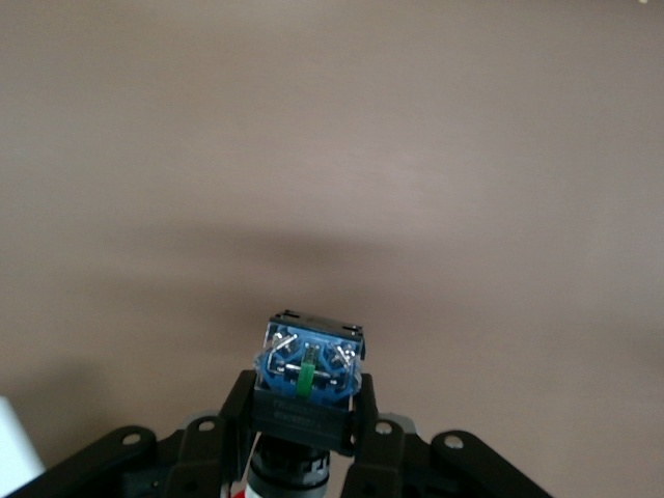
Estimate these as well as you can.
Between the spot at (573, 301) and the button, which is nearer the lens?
the button

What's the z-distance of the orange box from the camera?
I don't see the orange box anywhere in the frame.

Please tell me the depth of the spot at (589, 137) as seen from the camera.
39.7 cm

